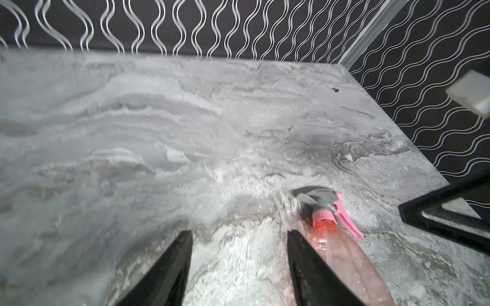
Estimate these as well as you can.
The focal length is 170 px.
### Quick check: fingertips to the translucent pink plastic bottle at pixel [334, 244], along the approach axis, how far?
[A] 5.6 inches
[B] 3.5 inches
[B] 3.5 inches

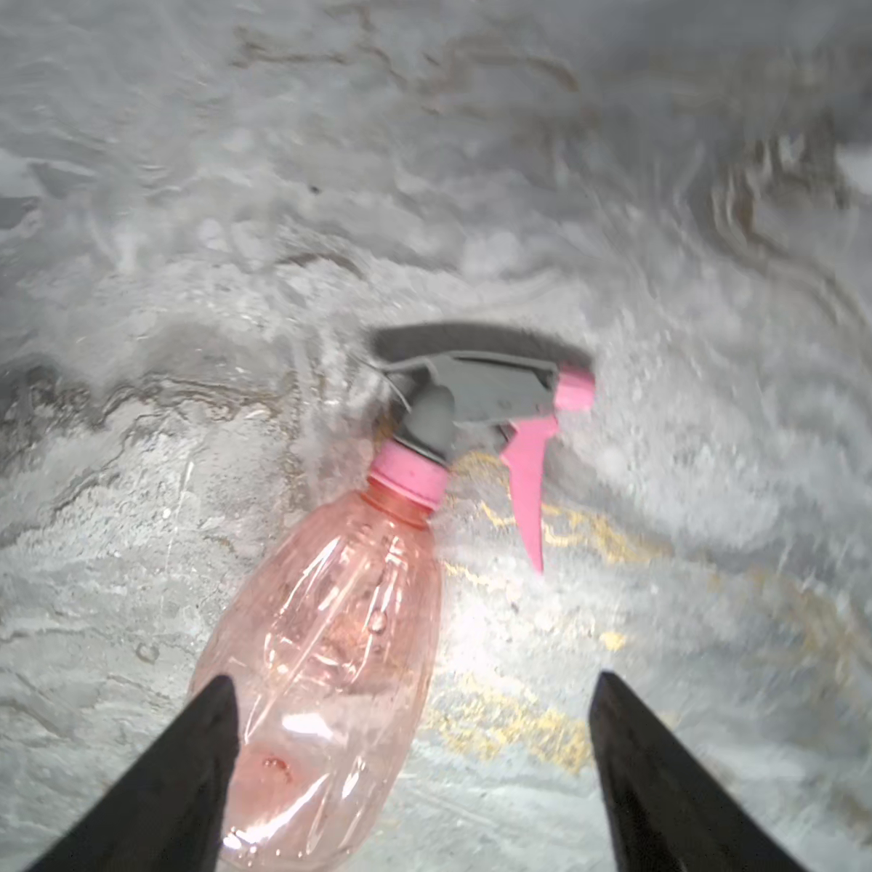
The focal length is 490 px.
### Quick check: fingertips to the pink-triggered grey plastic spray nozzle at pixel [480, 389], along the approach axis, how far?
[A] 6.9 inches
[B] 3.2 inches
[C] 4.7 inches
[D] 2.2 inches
[C] 4.7 inches

